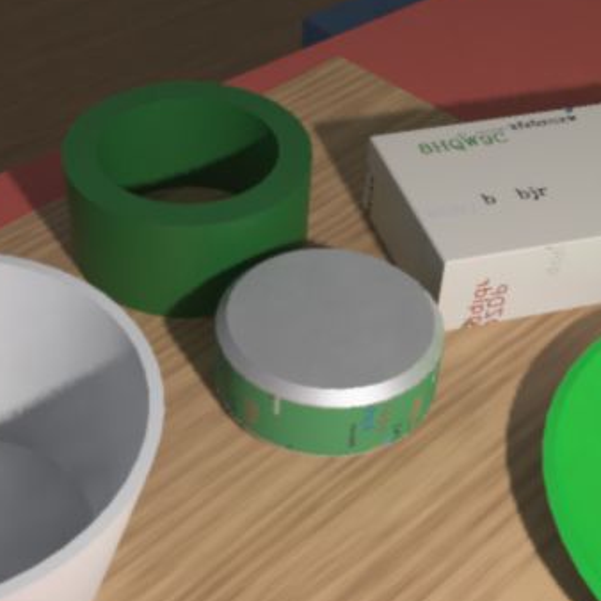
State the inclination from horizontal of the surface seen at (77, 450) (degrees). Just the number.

73

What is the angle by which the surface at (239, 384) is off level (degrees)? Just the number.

89

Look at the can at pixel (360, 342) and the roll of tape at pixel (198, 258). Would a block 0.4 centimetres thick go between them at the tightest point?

Yes.

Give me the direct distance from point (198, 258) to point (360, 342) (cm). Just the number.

7.8

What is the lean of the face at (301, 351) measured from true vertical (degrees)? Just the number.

90

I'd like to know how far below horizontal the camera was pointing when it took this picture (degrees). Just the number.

42

